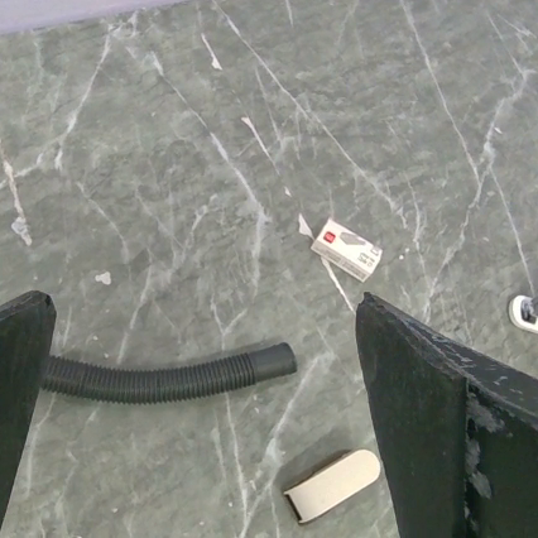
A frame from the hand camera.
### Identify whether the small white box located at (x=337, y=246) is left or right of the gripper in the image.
Right

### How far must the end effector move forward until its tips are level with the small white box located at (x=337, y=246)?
20.4 centimetres

